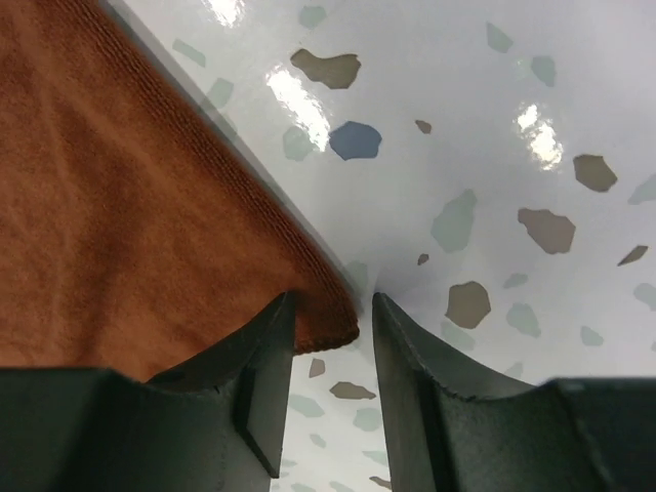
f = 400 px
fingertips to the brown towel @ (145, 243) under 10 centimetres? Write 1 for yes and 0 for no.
1
